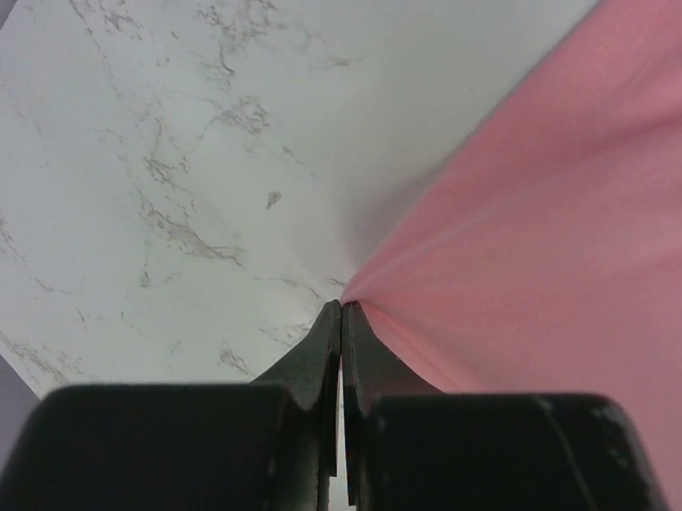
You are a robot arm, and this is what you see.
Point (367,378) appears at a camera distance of 0.081 m.
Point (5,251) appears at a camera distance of 0.296 m.
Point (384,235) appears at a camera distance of 0.211 m.
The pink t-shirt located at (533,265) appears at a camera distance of 0.201 m.
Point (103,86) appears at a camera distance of 0.230 m.
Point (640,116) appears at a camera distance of 0.171 m.
